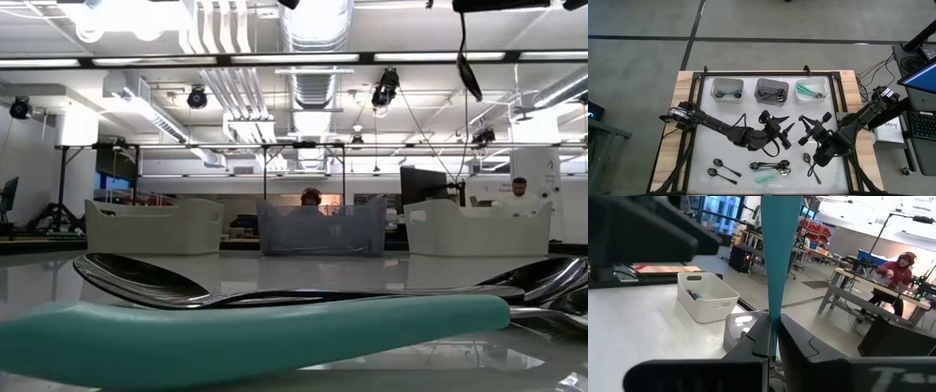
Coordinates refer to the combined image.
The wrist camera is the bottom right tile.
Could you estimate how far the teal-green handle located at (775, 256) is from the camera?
~0.083 metres
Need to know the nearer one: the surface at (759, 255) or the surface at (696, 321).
the surface at (696, 321)
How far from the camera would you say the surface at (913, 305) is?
~2.412 metres
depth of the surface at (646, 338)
~0.399 metres
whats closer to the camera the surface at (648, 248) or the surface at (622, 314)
the surface at (648, 248)
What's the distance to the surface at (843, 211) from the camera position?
~4.791 metres
